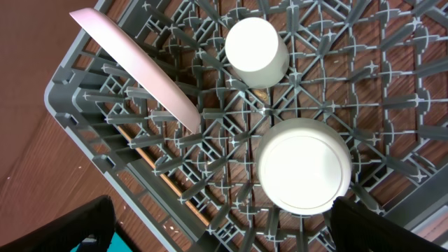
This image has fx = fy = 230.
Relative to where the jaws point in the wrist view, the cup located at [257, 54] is 3.9 centimeters up.
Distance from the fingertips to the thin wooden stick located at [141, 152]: 32.8 centimeters.
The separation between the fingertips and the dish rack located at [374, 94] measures 30.7 centimeters.
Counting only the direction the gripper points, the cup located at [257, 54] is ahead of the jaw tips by 17.6 centimeters.
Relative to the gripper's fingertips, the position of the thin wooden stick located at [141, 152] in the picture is higher.
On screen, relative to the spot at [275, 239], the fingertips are higher.
